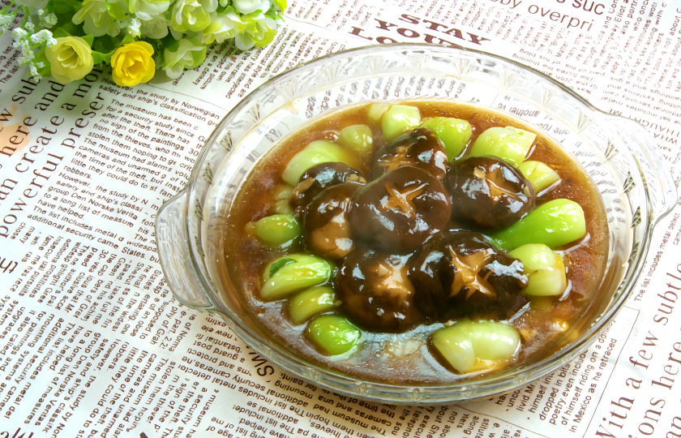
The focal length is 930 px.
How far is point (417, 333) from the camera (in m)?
0.437
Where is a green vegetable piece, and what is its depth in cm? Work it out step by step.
Position in the image: (545, 226)
Edge pixels: (494, 241), (583, 216)
Apparent size = sqrt((583 - 494)**2 + (241 - 216)**2) = 92 px
Physical size ~ 4.6 cm
Distance from the camera = focal length * physical size / apparent size = 930 * 4.6 / 92 = 46.5 cm
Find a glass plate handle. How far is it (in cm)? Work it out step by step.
Position in the image: (178, 254)
Edge pixels: (166, 201), (191, 307)
Apparent size = sqrt((191 - 166)**2 + (307 - 201)**2) = 109 px
Physical size ~ 5.3 cm
Distance from the camera = focal length * physical size / apparent size = 930 * 5.3 / 109 = 45.2 cm
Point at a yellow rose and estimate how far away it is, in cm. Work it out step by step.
Position in the image: (70, 58)
Edge pixels: (53, 77), (85, 41)
Apparent size = sqrt((85 - 53)**2 + (77 - 41)**2) = 48 px
Physical size ~ 2.7 cm
Distance from the camera = focal length * physical size / apparent size = 930 * 2.7 / 48 = 52.3 cm
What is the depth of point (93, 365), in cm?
46.5
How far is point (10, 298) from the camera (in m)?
0.486
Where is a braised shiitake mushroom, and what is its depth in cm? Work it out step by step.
Position in the image: (465, 277)
Edge pixels: (409, 267), (524, 288)
Apparent size = sqrt((524 - 409)**2 + (288 - 267)**2) = 117 px
Physical size ~ 5.4 cm
Distance from the camera = focal length * physical size / apparent size = 930 * 5.4 / 117 = 42.9 cm
